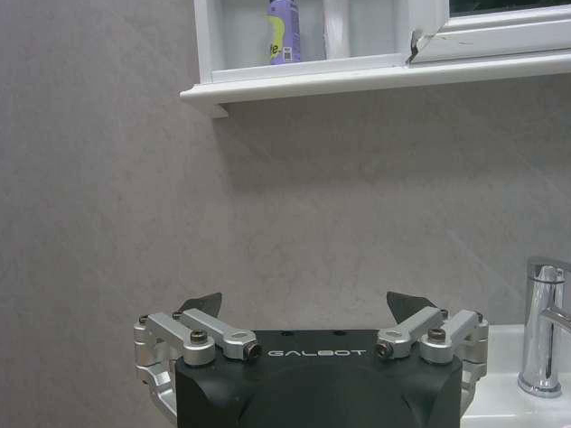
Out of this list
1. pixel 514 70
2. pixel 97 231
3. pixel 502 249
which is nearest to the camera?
pixel 514 70

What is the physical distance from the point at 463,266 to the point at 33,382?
31.58 inches

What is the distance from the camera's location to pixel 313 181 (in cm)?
57.9

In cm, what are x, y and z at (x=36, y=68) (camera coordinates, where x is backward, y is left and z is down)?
(-61.5, 43.1, -25.3)

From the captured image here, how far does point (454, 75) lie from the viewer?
0.44 m

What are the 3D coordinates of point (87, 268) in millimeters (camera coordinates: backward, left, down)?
(-634, 356, 98)

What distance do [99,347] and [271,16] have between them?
62.8 centimetres

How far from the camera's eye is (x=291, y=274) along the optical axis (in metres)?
0.60

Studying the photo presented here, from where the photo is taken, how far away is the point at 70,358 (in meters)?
0.65

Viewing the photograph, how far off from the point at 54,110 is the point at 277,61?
413mm

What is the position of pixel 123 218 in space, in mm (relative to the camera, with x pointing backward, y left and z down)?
(-619, 283, 7)

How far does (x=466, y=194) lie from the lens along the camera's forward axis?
557 mm

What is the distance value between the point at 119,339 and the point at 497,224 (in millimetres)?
674

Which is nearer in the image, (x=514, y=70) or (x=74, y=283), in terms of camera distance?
(x=514, y=70)

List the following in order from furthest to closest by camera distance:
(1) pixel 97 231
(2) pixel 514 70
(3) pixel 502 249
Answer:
(1) pixel 97 231 → (3) pixel 502 249 → (2) pixel 514 70

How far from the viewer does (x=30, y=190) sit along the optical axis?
634 mm

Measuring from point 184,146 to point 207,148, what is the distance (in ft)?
0.13

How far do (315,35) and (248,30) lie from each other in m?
0.11

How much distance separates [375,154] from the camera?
0.57m

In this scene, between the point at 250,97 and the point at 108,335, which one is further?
the point at 108,335

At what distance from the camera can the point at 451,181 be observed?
55.7cm

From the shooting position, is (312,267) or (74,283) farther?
(74,283)

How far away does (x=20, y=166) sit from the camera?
63.2 cm
